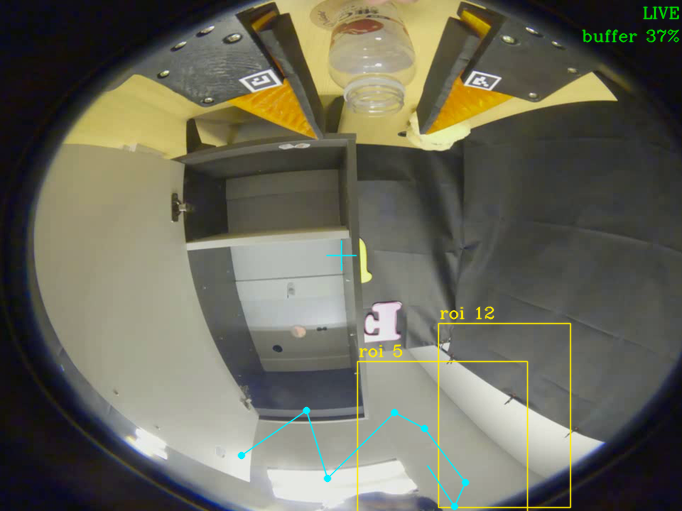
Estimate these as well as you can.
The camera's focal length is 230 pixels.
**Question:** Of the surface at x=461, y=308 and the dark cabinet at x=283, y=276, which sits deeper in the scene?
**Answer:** the surface at x=461, y=308

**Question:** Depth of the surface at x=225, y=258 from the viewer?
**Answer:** approximately 0.597 m

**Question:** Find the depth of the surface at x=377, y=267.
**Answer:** approximately 1.125 m

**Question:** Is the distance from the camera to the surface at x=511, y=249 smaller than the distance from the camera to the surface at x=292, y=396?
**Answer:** nope

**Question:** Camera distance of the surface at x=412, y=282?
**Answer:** approximately 1.155 m

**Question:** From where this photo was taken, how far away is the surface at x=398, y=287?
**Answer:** approximately 1.165 m

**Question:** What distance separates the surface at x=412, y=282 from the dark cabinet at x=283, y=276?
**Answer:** approximately 0.727 m

